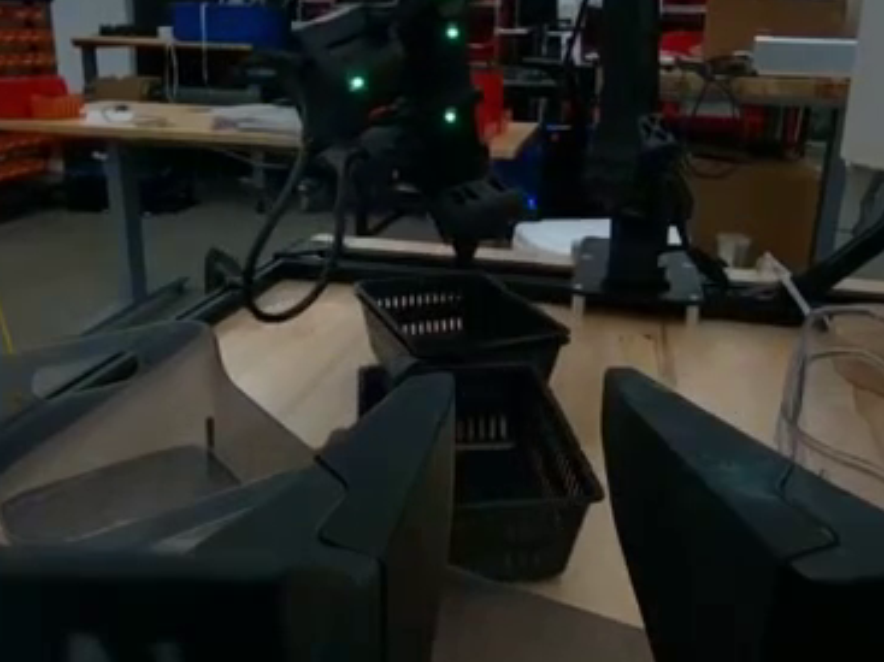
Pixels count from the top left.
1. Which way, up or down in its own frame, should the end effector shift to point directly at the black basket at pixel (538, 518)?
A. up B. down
B. down
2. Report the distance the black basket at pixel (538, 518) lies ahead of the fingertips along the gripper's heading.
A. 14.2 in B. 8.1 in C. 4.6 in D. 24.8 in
B. 8.1 in
